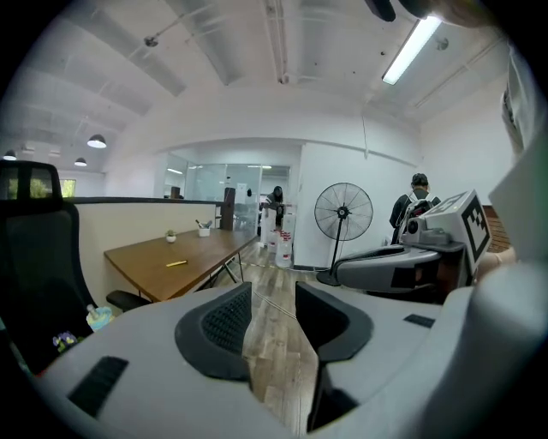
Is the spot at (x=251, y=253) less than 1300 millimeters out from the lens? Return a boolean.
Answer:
False
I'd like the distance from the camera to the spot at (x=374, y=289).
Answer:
Depth: 9.8 centimeters.
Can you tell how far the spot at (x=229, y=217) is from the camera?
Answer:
217.5 centimeters or so.
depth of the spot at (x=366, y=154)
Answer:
I'd estimate 174.5 centimeters.
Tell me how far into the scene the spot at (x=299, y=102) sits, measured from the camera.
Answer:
178.5 centimeters, roughly.
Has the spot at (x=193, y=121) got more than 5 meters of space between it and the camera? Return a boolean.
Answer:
False
